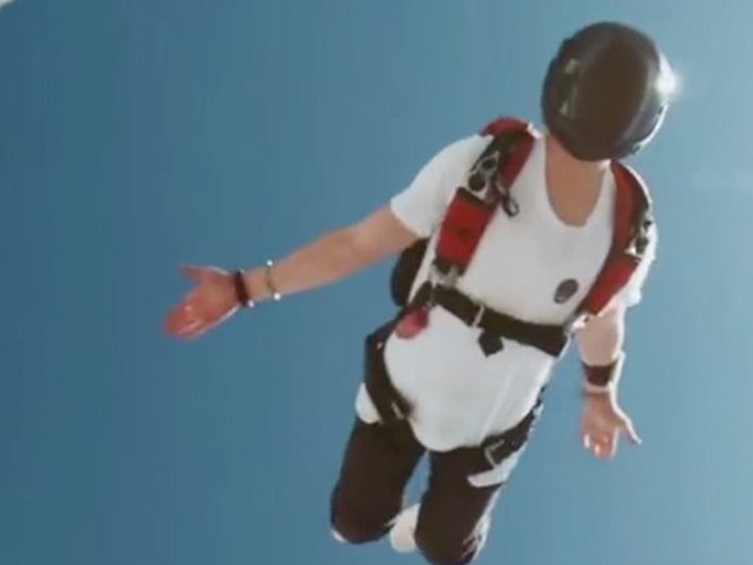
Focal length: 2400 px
### The black helmet width?
Options: 15 cm | 24 cm
24 cm

### The white t-shirt width?
Options: 98 cm | 53 cm | 29 cm
53 cm

